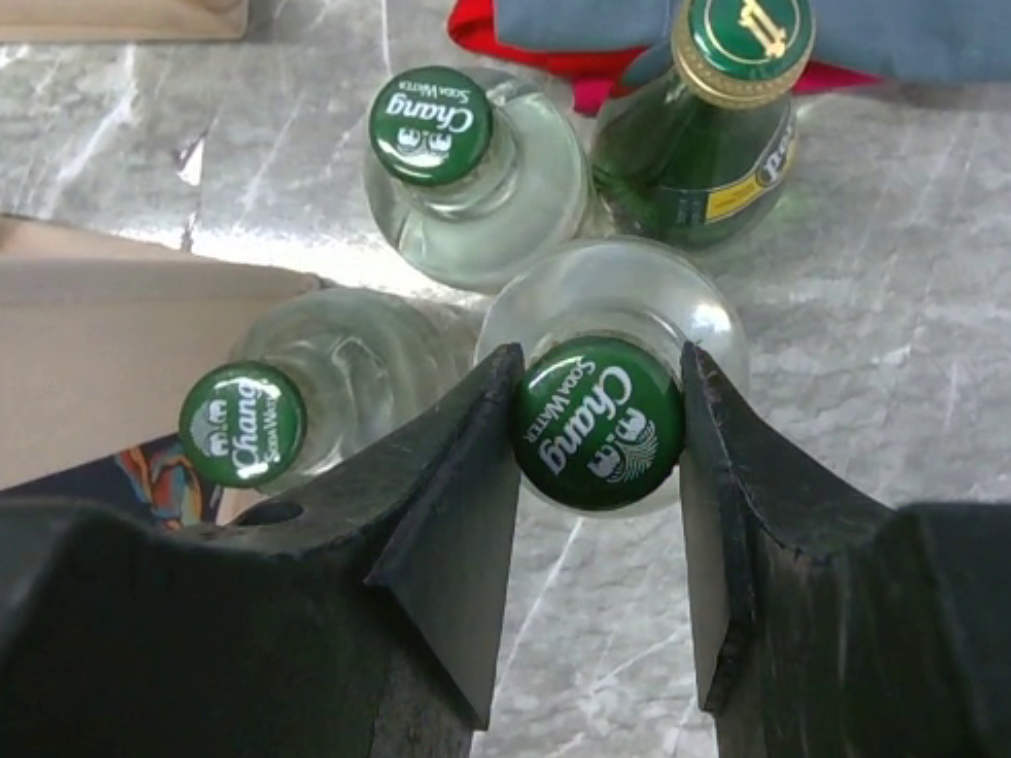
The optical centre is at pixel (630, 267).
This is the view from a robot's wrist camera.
Q1. What are the camera-frame x, y, z coordinates of the Chang bottle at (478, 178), in mm? The axes are x right, y down, z forward.
A1. (-35, -21, 186)

